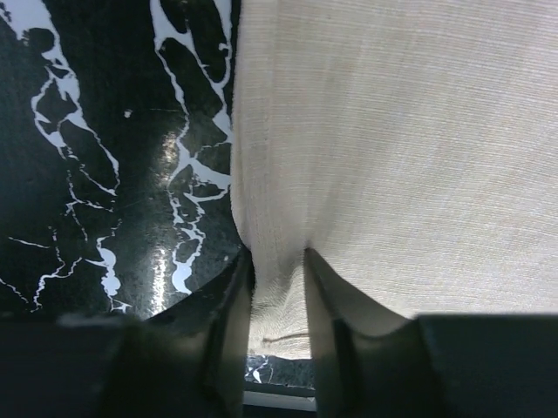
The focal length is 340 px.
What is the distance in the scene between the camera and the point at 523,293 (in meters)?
0.158

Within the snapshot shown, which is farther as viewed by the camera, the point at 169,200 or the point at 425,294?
the point at 425,294

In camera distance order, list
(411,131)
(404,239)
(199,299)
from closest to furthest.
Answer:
1. (199,299)
2. (411,131)
3. (404,239)

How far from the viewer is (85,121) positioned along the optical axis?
119mm

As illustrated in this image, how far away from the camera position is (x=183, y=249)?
14.9 centimetres

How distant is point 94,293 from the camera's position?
162 millimetres

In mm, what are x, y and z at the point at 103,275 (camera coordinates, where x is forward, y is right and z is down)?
(156, -83, 29)

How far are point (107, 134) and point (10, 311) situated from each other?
115mm

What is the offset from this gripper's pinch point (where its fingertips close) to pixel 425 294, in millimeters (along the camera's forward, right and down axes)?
(8, 68, 19)

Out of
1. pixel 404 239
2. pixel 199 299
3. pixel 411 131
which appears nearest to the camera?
pixel 199 299

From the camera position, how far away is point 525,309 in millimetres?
165

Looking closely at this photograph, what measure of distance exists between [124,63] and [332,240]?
99 mm

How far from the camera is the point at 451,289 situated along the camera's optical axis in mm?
156

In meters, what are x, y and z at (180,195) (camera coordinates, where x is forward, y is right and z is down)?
(0.135, -0.041, -0.007)

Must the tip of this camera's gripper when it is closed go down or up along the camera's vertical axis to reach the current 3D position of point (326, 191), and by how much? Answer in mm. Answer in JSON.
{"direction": "up", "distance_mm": 28}

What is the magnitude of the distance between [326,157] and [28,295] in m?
0.155

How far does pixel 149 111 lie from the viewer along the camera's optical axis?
4.62 inches

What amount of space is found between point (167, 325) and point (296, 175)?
0.073m

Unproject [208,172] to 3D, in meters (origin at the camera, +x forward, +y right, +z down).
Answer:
(0.130, -0.028, -0.015)

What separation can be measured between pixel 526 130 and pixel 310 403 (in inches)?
7.68

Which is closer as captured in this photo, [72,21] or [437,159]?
[72,21]

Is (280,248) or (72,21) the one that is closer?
(72,21)

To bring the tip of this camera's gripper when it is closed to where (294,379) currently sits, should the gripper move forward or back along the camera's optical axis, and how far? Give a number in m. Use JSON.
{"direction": "forward", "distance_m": 0.053}

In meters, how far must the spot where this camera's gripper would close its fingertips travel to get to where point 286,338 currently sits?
0.045

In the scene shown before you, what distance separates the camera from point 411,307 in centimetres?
16.2

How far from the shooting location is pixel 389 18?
0.330ft

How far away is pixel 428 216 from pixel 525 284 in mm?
65
